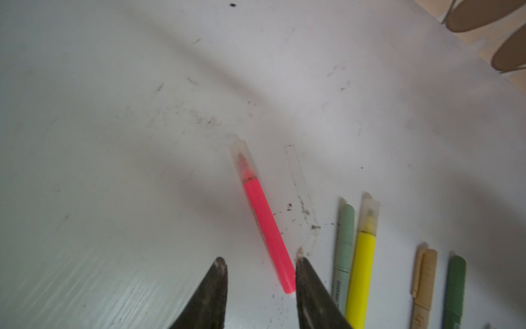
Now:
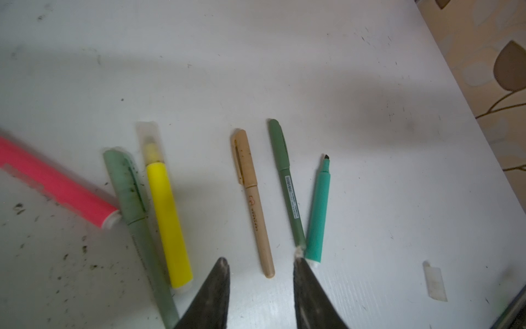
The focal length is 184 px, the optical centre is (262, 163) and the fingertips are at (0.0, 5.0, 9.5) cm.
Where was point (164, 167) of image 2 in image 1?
[374, 243]
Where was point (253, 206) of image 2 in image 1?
[419, 327]
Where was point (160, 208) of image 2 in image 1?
[362, 275]
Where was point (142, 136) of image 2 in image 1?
[366, 206]
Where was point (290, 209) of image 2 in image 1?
out of view
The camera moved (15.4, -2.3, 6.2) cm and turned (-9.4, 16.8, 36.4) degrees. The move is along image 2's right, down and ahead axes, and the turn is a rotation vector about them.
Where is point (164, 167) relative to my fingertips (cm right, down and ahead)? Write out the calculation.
In image 1: (374, 243)
Lens distortion: small
With the camera's turn undone = (374, 243) rotated by (9.4, -16.8, -36.4) degrees = (323, 150)
Parallax in x = 323 - 164 = 159 px
Pixels from centre = 323 - 262 = 61 px
Depth = (focal length * move right - pixels from centre * move ahead) / parallax = (184 * 15.4 - 61 * 6.2) / 159 = (2833.6 - 378.2) / 159 = 2455.4 / 159 = 15.4 cm
Right of the camera = (x - centre x) * depth / focal length = (164 - 262) * 15.4 / 184 = -8.2 cm
Down from the camera = (y - centre y) * depth / focal length = (167 - 163) * 15.4 / 184 = 0.3 cm
From the fingertips = (right, down, depth) - fingertips = (-8.2, 0.3, 15.4) - (0.0, 5.0, 9.5) = (-8.2, -4.7, 5.9) cm
Between the fingers? no
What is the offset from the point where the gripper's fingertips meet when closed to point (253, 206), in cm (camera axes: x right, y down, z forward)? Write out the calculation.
In image 1: (419, 327)
Lens distortion: small
With the camera's turn undone = (419, 327) rotated by (9.4, -16.8, -36.4) degrees = (376, 181)
Parallax in x = 376 - 253 = 123 px
Pixels from centre = 376 - 262 = 114 px
Depth = (focal length * move right - pixels from centre * move ahead) / parallax = (184 * 15.4 - 114 * 6.2) / 123 = (2833.6 - 706.8) / 123 = 2126.8 / 123 = 17.3 cm
Right of the camera ~ -0.8 cm
Down from the camera ~ 3.8 cm
From the fingertips = (right, down, depth) - fingertips = (-0.8, 3.8, 17.3) - (0.0, 5.0, 9.5) = (-0.8, -1.2, 7.8) cm
Between the fingers? no
